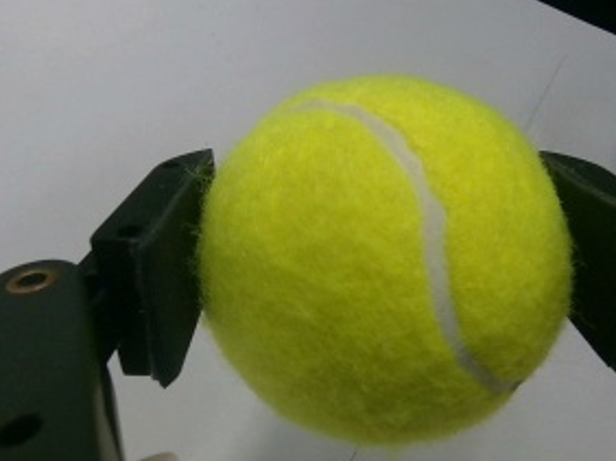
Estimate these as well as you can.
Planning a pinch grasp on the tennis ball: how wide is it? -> 2.6 inches
